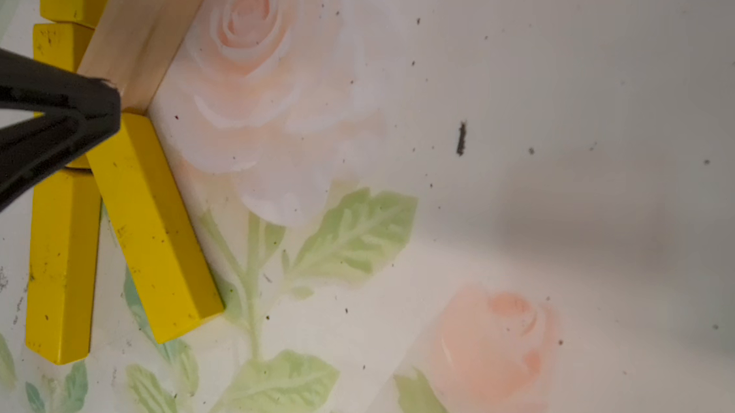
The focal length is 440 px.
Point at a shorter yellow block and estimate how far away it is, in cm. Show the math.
Position in the image: (138, 190)
Edge pixels: (117, 238), (186, 211)
Apparent size = √((186 − 117)² + (238 − 211)²) = 74 px
Actual size ≈ 3.5 cm
Distance from the camera = focal length × actual size ÷ apparent size = 440 × 3.5 ÷ 74 = 20.8 cm
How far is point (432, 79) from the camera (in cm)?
15.2
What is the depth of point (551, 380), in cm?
14.5
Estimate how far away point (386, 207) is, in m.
0.162
